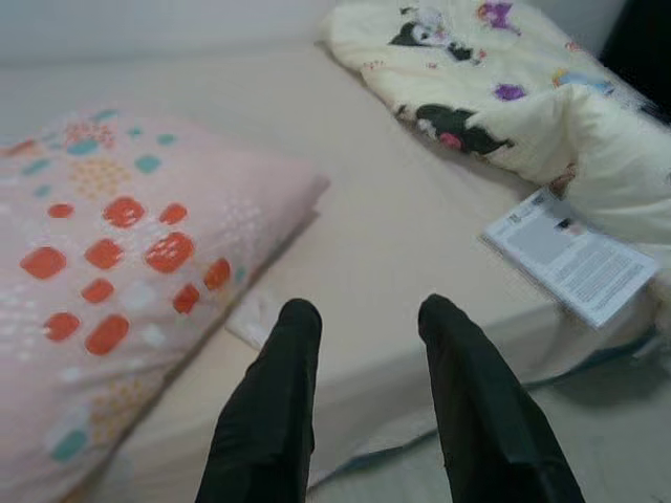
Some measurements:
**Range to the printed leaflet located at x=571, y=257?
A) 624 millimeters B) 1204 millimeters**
A

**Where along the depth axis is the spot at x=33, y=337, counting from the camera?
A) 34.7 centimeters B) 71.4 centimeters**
A

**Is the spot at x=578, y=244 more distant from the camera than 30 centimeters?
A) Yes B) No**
A

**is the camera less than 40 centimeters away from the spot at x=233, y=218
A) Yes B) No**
B

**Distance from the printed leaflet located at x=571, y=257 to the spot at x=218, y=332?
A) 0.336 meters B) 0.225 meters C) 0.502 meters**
C

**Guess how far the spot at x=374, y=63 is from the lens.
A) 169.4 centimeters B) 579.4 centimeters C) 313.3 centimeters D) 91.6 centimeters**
D

